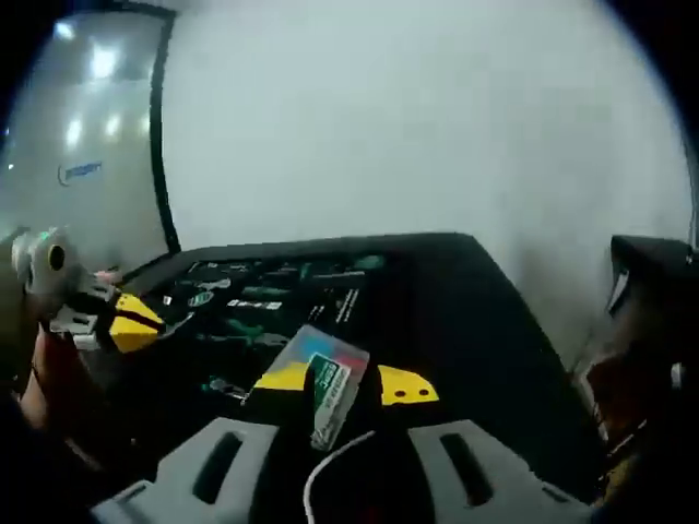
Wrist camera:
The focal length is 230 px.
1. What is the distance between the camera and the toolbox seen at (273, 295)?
It's 34.7 centimeters away.
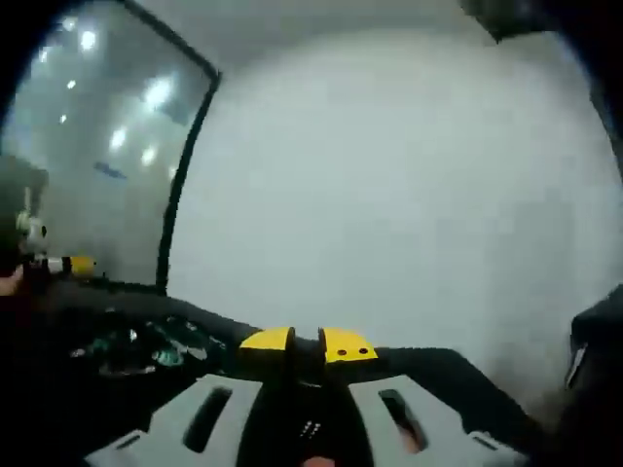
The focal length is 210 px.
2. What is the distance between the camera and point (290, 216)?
It's 69.8 centimeters away.
